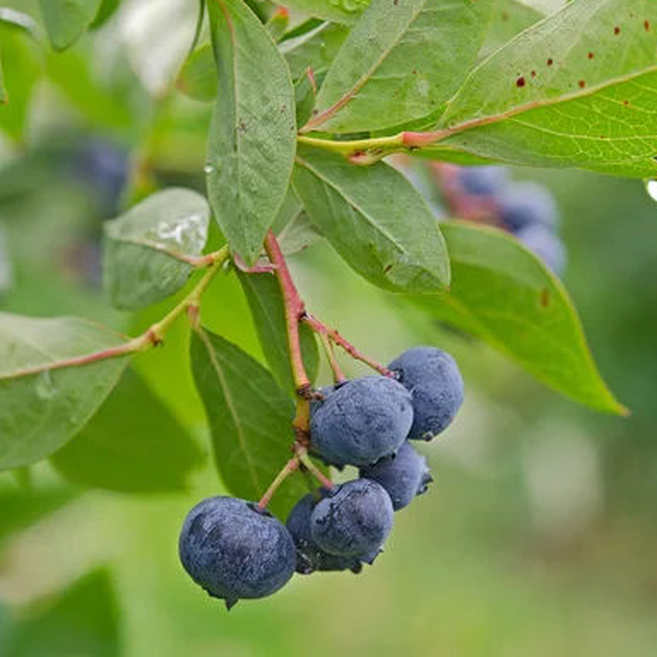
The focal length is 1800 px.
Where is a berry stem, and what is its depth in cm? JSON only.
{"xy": [343, 344], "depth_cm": 22.5}
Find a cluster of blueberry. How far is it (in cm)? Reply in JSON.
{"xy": [337, 509], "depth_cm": 21.7}
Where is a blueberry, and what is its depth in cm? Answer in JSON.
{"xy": [236, 550], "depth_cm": 21.7}
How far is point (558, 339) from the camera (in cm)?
26.5
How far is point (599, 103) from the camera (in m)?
0.21
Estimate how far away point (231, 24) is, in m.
0.22
